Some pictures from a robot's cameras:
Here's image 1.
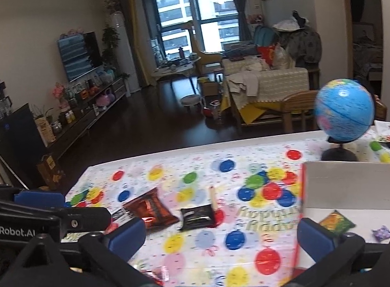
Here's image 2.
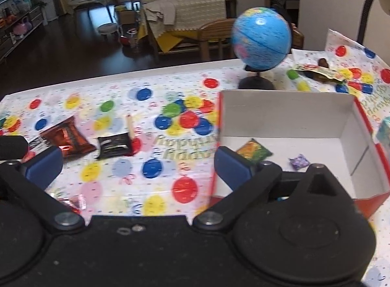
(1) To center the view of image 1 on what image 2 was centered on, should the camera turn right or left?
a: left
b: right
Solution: b
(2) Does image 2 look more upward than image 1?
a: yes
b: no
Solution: b
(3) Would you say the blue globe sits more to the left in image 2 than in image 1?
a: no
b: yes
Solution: b
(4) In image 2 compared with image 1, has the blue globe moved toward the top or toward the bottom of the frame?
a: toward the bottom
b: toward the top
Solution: b
